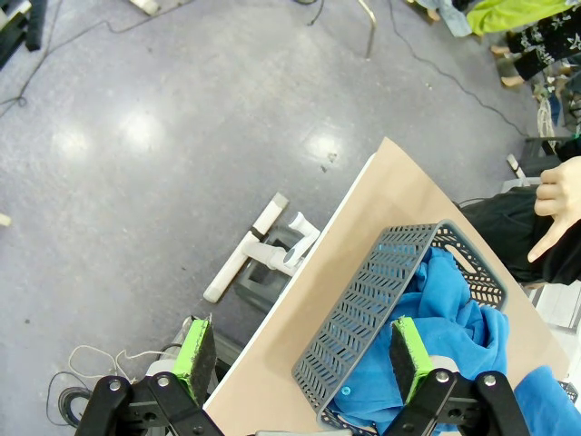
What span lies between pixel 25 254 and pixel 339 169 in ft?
4.541

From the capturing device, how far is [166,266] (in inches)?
46.99

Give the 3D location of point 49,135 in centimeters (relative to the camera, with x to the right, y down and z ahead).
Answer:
(-97.0, -33.0, 102.9)

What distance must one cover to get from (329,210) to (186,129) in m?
0.680

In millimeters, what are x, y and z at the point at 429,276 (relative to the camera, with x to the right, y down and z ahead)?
(168, 71, 378)

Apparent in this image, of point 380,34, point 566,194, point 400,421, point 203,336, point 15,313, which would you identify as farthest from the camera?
point 380,34

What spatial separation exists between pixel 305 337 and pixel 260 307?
812mm

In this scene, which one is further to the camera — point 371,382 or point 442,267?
point 442,267

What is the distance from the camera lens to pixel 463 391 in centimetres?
8.7

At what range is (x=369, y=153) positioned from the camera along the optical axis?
1.477 metres

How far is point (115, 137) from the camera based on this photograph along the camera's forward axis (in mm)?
1124

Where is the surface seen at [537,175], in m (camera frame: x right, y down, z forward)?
(1.720, -0.301, 1.852)

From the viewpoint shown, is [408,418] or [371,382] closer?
[408,418]

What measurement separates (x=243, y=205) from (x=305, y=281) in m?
0.868

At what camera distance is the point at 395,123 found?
153.0 centimetres

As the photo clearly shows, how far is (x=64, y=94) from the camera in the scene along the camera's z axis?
104.3 cm

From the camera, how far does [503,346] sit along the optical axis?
318 mm

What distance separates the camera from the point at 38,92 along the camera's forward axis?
1.001 meters

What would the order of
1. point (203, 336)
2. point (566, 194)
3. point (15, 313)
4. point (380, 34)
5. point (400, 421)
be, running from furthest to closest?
point (380, 34), point (15, 313), point (566, 194), point (203, 336), point (400, 421)

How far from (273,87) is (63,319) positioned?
130.4 centimetres

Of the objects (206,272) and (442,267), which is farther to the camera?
(206,272)

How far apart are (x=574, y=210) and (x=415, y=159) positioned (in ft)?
4.315

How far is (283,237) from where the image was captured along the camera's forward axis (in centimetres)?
124.5
